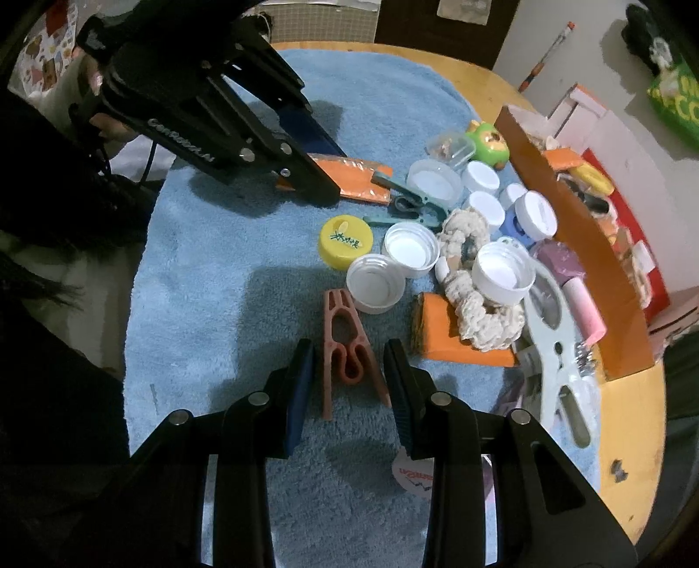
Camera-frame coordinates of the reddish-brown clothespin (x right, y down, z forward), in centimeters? (-0.1, 3.2, 11.8)
